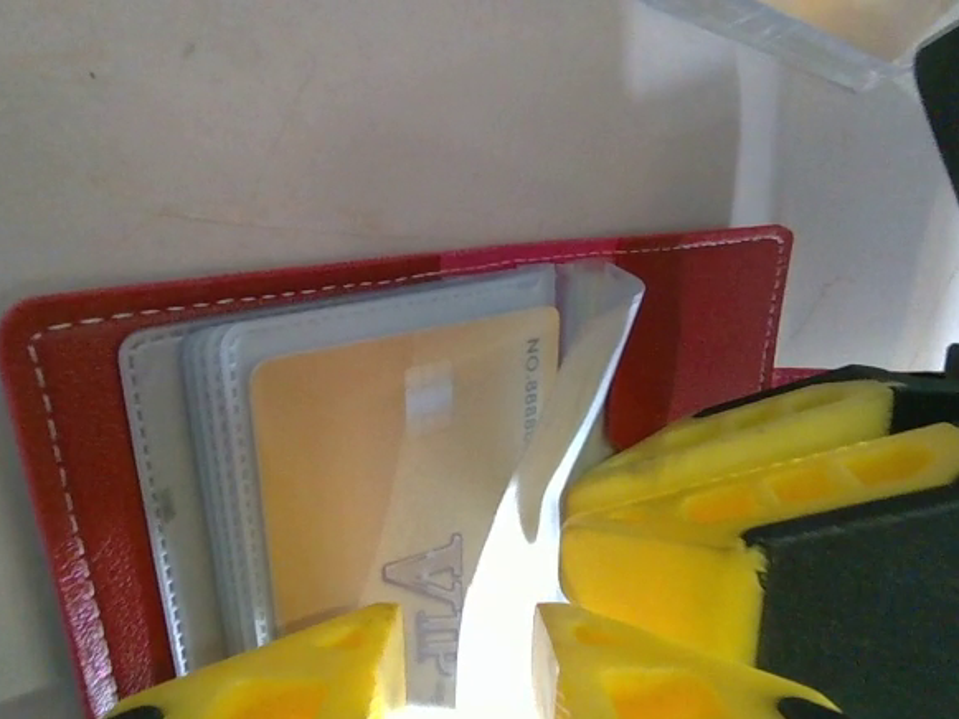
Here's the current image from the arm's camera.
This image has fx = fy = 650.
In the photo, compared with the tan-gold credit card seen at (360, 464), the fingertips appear lower.
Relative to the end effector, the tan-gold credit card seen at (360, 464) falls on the left.
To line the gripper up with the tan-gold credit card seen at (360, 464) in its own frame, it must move 0.9 in up.
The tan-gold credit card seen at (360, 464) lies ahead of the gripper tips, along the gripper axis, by 0.3 in.
